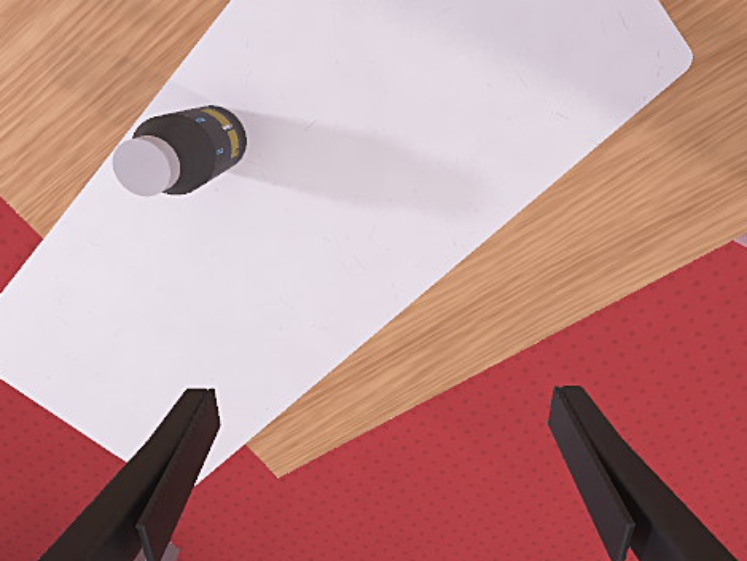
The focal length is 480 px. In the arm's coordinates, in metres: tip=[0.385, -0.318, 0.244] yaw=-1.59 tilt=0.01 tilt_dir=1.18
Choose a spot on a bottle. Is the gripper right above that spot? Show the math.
Bottle: pixel (180, 152)
Going straight down, the gripper lands at: (386, 187)
Error right in the picture: about -0.114 m
Error up in the picture: about 0.043 m
Picture right, in the arm's axes = (cos(yaw), sin(yaw)) = (cos(-1.59), sin(-1.59)) = (-0.019, -1.000)
Picture up, in the arm's axes = (-sin(yaw), cos(yaw)) = (1.000, -0.019)
Move = error right * picture right + error up * picture up = -0.114 * (-0.019, -1.000) + 0.043 * (1.000, -0.019) = (0.045, 0.113) m
Goal = tip + move = (0.385, -0.318) + (0.045, 0.113) = (0.430, -0.205) m
Distance to move = sqrt(0.045^2 + 0.113^2) = 0.122 m
Lined up (within 0.02 m)? 0.122 >= 0.02, so no
